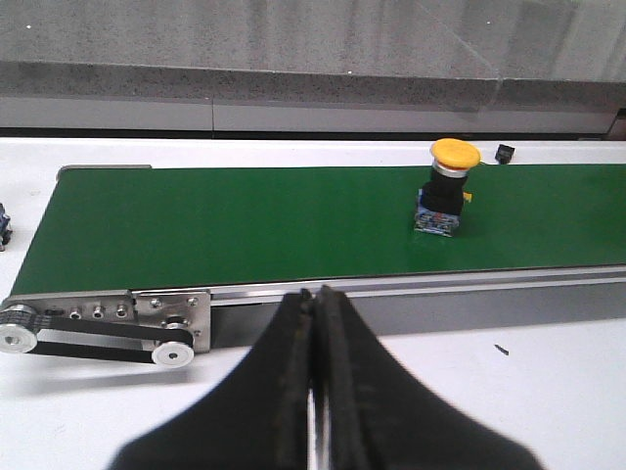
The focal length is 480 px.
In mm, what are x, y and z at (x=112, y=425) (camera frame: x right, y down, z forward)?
(-134, 142, 324)

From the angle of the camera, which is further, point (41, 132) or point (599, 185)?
point (41, 132)

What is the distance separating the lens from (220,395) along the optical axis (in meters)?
0.069

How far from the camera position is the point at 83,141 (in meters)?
0.593

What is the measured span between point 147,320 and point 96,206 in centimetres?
11.6

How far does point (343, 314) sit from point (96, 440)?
290mm

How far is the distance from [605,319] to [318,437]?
1.422 feet

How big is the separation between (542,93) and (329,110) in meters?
0.293

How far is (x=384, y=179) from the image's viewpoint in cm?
46.6

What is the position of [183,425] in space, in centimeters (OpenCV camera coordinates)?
(-1.6, 2.7, 6.0)

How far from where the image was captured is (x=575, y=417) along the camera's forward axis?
1.190 ft

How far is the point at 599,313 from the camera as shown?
448 millimetres

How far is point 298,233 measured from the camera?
391 mm

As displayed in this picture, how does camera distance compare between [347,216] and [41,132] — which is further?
[41,132]

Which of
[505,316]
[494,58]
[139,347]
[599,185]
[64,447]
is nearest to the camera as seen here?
[64,447]

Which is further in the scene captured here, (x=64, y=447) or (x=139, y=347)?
(x=139, y=347)

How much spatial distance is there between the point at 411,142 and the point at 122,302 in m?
0.468

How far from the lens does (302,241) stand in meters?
0.384

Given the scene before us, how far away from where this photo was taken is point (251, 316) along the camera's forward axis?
40.7cm

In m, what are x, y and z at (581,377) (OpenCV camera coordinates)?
(0.217, 0.133, 0.392)

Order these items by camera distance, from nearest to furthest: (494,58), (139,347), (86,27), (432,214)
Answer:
(139,347)
(432,214)
(86,27)
(494,58)

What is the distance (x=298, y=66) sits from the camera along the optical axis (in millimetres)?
602
